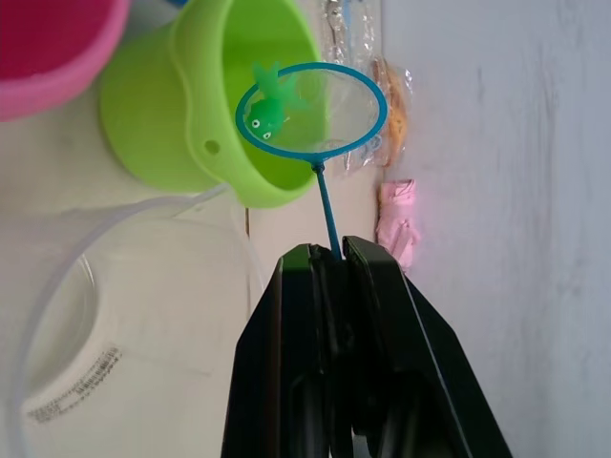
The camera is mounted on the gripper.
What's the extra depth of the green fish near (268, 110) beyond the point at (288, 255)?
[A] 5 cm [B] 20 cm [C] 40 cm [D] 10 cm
[D] 10 cm
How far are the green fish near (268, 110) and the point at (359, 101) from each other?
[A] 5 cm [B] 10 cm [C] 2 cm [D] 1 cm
[A] 5 cm
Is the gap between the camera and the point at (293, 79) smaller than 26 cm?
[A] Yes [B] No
[A] Yes
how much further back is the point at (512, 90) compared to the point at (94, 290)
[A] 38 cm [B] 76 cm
[A] 38 cm
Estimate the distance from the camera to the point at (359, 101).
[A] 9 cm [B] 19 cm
[B] 19 cm
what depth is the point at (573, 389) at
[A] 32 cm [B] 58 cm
[B] 58 cm
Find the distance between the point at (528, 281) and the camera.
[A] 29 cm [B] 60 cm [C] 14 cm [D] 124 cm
[B] 60 cm
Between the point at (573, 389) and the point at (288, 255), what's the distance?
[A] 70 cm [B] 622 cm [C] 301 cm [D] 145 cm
[A] 70 cm
